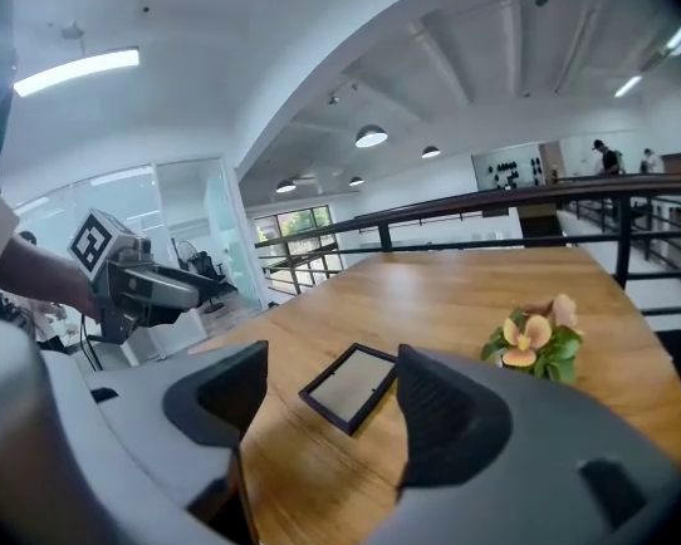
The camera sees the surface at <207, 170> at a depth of 2.17 m.
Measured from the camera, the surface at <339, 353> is 0.38 m away.
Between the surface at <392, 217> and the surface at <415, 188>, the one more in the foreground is the surface at <392, 217>.
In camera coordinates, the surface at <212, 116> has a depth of 1.80 m.
